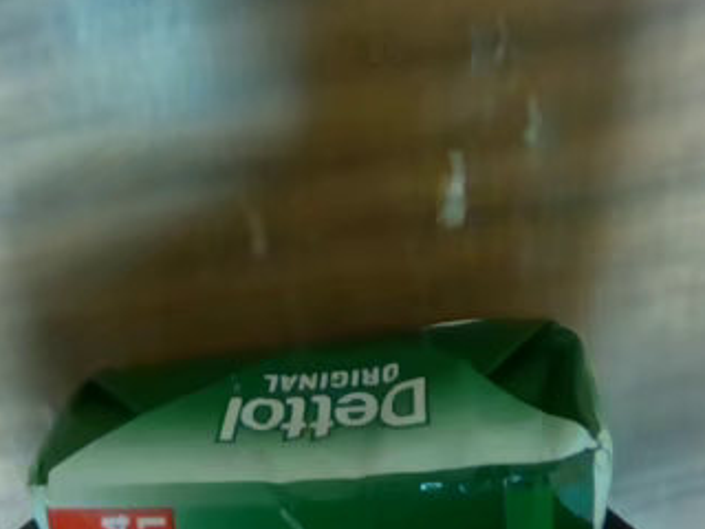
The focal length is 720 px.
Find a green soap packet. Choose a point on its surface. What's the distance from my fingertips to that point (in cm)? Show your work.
Where the fingertips would meet: pixel (322, 522), depth ≈ 9.5 cm
Green soap packet: pixel (327, 501), depth ≈ 6.2 cm
Forward = object depth − fingertip depth = 6.2 − 9.5 = -3.3 cm
Right of the fingertips ≈ 0.0 cm
Down from the fingertips ≈ -1.4 cm
Distance = √(forward² + right² + down²) = √((-3.3)² + 0.0² + (-1.4)²) = 3.6 cm
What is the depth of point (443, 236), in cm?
7.8
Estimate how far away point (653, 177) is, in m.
0.075
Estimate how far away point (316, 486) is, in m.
0.063
